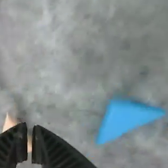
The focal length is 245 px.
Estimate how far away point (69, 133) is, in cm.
17.4
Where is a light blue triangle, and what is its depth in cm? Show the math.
Position in the image: (128, 118)
Opposite edges: (117, 98), (131, 129)
Apparent size = sqrt((131 - 117)**2 + (129 - 98)**2) = 34 px
Actual size ~ 2.2 cm
Distance from the camera = focal length * actual size / apparent size = 245 * 2.2 / 34 = 15.9 cm
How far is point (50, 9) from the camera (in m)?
0.141
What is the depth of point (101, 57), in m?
0.152
